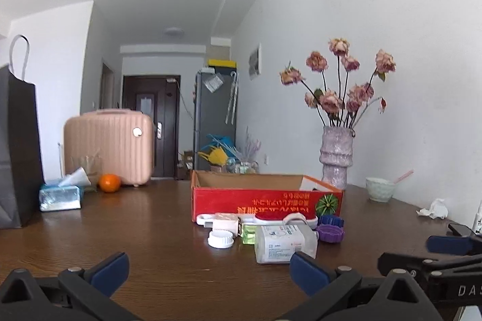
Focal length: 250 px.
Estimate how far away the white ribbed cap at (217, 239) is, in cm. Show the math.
Actual span ≈ 3.9 cm
Endpoints: (208, 239), (233, 239)
Span in the image = 233 - 208 = 25 px
Distance = focal length × actual span / span in the image = 250 × 3.9 / 25 = 39.0 cm
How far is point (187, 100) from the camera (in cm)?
478.1
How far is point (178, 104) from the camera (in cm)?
479.8
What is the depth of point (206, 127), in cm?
329.2
